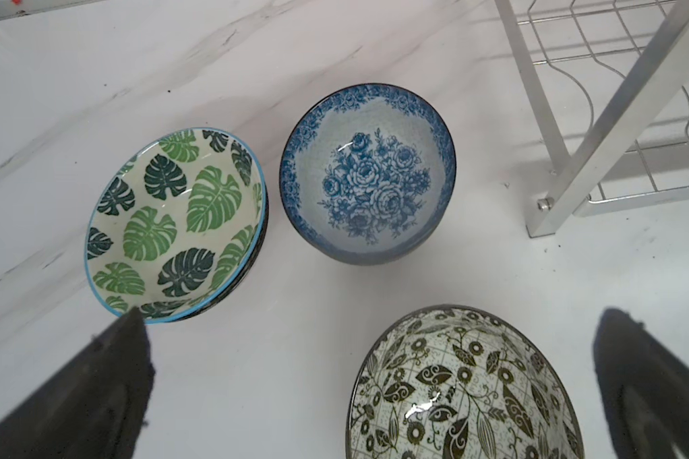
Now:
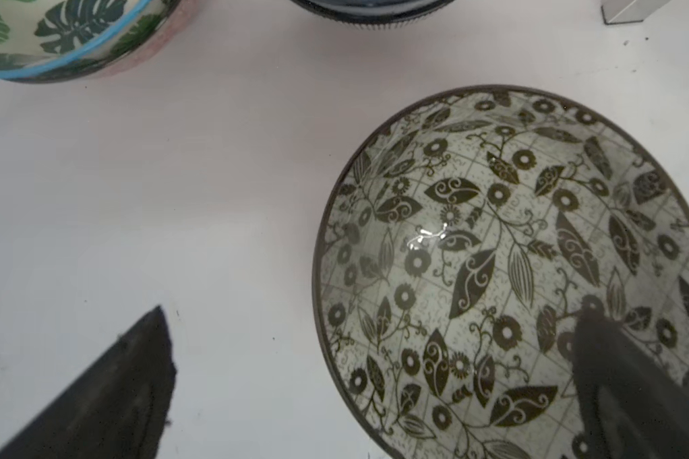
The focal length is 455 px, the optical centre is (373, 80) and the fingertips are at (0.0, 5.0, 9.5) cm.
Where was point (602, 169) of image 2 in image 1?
[516, 352]
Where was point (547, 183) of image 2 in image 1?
[493, 364]
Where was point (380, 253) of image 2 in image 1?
[389, 427]
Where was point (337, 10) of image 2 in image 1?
[351, 259]
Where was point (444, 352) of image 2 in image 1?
out of view
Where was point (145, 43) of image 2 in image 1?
[234, 288]
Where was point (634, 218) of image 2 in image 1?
[539, 384]
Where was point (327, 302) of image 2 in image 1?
out of view
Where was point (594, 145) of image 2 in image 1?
[505, 338]
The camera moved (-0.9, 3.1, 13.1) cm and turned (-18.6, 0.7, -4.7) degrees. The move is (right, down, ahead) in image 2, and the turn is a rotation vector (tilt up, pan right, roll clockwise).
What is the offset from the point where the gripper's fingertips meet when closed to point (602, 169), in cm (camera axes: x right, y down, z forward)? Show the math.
In image 1: (516, 352)
Lens distortion: small
With the camera's turn undone = (516, 352) rotated by (18.6, -0.7, 4.7) degrees = (478, 187)
Shift in x = 478 - 602 = -124 px
Pixels from centre = 478 - 373 = 105 px
Depth = (focal length * move right - pixels from centre * move ahead) / shift = (455 * (-0.9) - 105 * 13.1) / (-124) = (-409.5 - 1375.5) / (-124) = -1785 / (-124) = 14.4 cm
Right of the camera = (x - centre x) * depth / focal length = (602 - 373) * 14.4 / 455 = 7.2 cm
Down from the camera = (y - centre y) * depth / focal length = (169 - 80) * 14.4 / 455 = 2.8 cm
Offset = (right, down, depth) - fingertips = (7.2, 2.8, 14.4) - (0.0, 5.0, 9.5) = (7.2, -2.2, 4.9) cm
If I closed now, would that point be between the fingertips? no
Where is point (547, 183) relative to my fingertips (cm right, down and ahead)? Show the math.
In image 1: (493, 364)
Lens distortion: small
With the camera's turn undone = (493, 364) rotated by (18.6, -0.7, 4.7) degrees = (457, 195)
Shift in x = 457 - 547 = -90 px
Pixels from centre = 457 - 373 = 84 px
Depth = (focal length * move right - pixels from centre * move ahead) / shift = (455 * (-0.9) - 84 * 13.1) / (-90) = (-409.5 - 1100.4) / (-90) = -1509.9 / (-90) = 16.8 cm
Right of the camera ~ 6.4 cm
Down from the camera ~ 3.6 cm
Offset = (right, down, depth) - fingertips = (6.4, 3.6, 16.8) - (0.0, 5.0, 9.5) = (6.4, -1.4, 7.3) cm
If I closed now, would that point be between the fingertips? no
